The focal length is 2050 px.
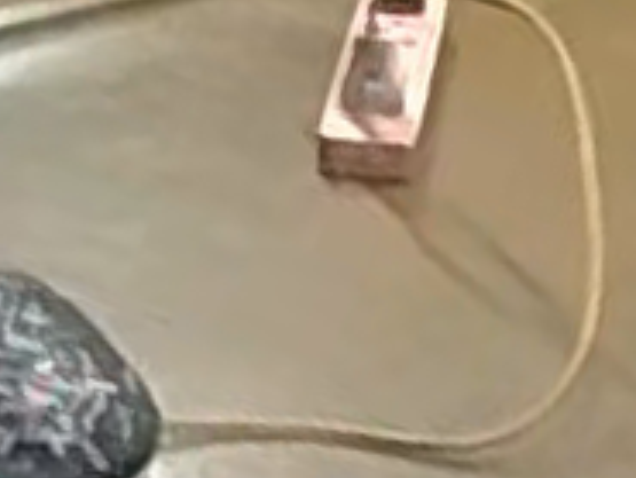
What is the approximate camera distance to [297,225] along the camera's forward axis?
0.896 meters

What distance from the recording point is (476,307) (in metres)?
0.853

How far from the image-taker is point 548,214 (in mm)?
888

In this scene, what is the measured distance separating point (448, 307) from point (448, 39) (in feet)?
0.604

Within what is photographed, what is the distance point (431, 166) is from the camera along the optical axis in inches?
35.99

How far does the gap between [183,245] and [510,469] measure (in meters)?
0.202

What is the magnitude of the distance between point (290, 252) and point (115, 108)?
14.7 centimetres

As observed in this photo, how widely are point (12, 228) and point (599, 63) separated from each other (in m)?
0.294

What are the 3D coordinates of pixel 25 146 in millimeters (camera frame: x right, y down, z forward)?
(-134, -43, 941)

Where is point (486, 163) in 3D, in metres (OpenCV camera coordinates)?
(0.075, -0.034, 0.914)

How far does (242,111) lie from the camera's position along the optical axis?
3.195 ft

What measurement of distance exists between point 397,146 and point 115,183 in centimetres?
12.7

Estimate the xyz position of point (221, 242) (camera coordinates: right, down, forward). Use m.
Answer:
(-0.042, 0.001, 0.887)

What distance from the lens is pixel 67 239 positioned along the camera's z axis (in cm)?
87.9

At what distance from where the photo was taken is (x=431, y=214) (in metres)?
0.895

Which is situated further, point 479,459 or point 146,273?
point 146,273

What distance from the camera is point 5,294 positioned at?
2.053ft

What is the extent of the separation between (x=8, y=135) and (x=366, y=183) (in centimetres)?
17.1

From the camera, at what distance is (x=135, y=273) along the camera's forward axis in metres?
0.865
